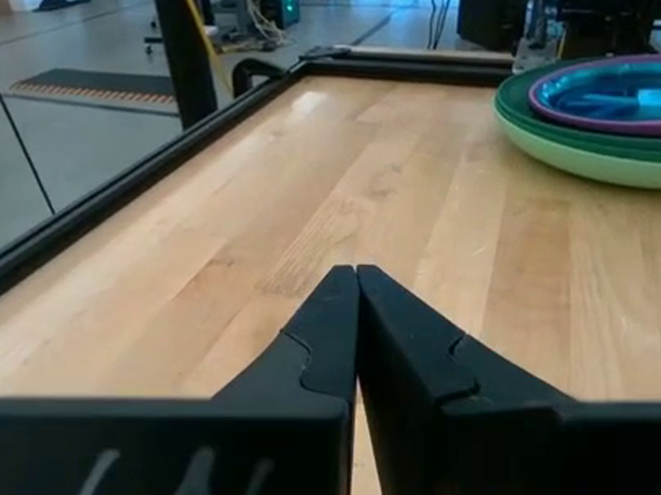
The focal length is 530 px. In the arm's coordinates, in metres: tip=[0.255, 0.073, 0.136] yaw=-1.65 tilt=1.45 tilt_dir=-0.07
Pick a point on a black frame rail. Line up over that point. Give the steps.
Black frame rail: at (105, 187)
Where the gripper would land: below the picture
Error right in the picture ≈ -0.191 m
Error up in the picture ≈ 0.322 m
Picture right, in the arm's axes = (cos(yaw), sin(yaw)) = (cos(-1.65), sin(-1.65)) = (-0.079, -0.997)
Picture up, in the arm's axes = (-sin(yaw), cos(yaw)) = (0.997, -0.079)
Move = error right × picture right + error up × picture up = -0.191 × (-0.079, -0.997) + 0.322 × (0.997, -0.079) = (0.336, 0.165) m
Goal = tip + move = (0.255, 0.073) + (0.336, 0.165) = (0.591, 0.238) m
Length of the move = √(0.336² + 0.165²) = 0.374 m
Lined up before the move (within 0.02 m)? 0.374 ≥ 0.02, so no
